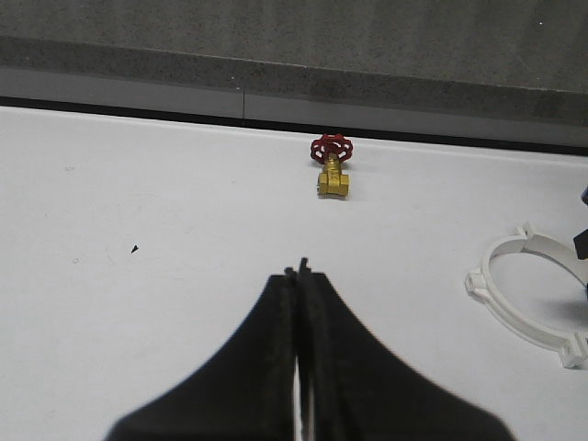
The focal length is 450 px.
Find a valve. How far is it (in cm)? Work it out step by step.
Pixel: (329, 151)
Endpoints: (331, 135), (331, 193)
Span in pixels = 193 − 135 = 58 px
Physical span ≈ 7.1 cm
Depth = focal length × physical span / span in pixels = 450 × 7.1 / 58 = 55.1 cm
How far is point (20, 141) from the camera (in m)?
0.54
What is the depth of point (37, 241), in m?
0.43
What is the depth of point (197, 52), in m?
0.54
